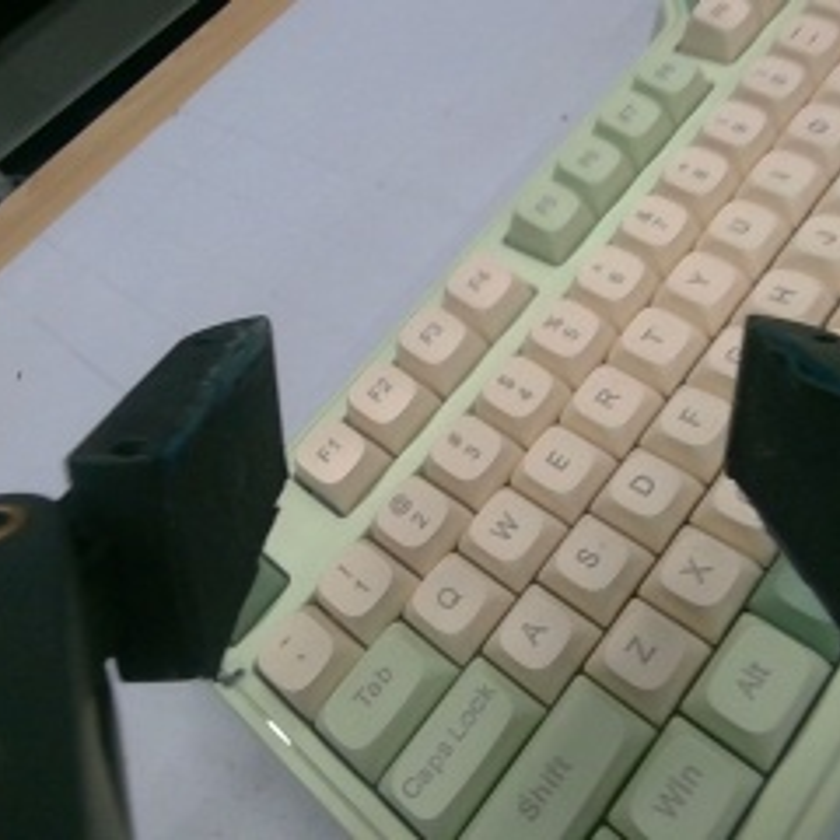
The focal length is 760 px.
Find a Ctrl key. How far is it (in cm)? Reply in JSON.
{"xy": [456, 757], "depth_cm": 14.1}
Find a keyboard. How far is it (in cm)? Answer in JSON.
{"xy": [537, 659], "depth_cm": 14.6}
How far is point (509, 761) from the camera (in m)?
0.141
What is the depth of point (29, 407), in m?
0.285
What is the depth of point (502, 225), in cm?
21.1
